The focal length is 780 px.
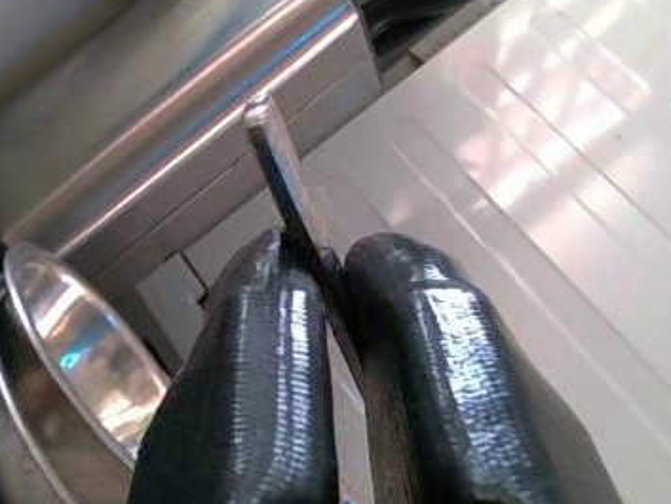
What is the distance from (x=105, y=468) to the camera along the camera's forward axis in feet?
0.773

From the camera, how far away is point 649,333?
0.598m

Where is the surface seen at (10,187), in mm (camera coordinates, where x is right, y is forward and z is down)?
(-169, 376, -34)

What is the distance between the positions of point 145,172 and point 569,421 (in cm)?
35.3

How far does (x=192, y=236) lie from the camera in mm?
450

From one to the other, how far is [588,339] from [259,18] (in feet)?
1.250

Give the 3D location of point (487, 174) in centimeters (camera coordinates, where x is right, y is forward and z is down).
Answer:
(13.0, 66.5, -6.9)

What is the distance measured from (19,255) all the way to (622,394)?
467 mm

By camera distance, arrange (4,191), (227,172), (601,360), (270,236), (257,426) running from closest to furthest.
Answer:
1. (257,426)
2. (270,236)
3. (4,191)
4. (227,172)
5. (601,360)

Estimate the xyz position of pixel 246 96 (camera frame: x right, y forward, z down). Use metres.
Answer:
(-0.049, 0.399, -0.085)

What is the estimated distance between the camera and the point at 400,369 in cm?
7.0

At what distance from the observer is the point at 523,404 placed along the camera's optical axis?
6.4 centimetres

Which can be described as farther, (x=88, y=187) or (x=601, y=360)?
(x=601, y=360)

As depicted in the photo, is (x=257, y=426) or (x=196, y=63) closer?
(x=257, y=426)

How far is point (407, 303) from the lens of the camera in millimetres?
75

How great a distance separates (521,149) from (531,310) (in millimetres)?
142

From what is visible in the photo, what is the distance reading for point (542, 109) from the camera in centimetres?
67.3

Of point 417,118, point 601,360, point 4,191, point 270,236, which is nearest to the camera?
point 270,236

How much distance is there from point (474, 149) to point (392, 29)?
0.220 metres

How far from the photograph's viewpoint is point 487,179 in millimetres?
664

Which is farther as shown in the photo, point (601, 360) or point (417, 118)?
point (417, 118)

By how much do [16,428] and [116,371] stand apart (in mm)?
131

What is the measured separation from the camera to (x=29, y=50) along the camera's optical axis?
412mm
